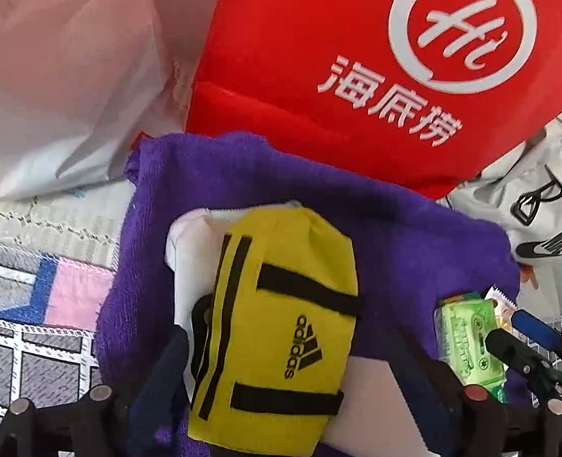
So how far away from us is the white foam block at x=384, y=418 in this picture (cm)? 11.1 cm.
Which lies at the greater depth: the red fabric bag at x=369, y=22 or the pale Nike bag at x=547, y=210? The pale Nike bag.
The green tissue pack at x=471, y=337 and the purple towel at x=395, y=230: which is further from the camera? The purple towel.
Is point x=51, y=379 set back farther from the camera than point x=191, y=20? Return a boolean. False
